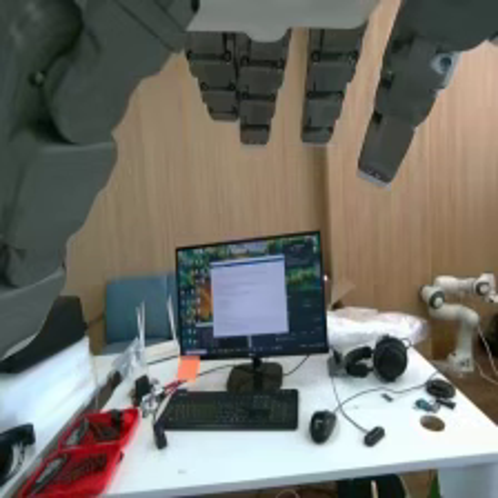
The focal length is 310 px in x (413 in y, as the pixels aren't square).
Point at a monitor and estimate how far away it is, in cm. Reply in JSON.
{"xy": [256, 299], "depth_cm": 109.4}
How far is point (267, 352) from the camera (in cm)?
108.1
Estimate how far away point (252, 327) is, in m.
1.094
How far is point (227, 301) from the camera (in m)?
1.113
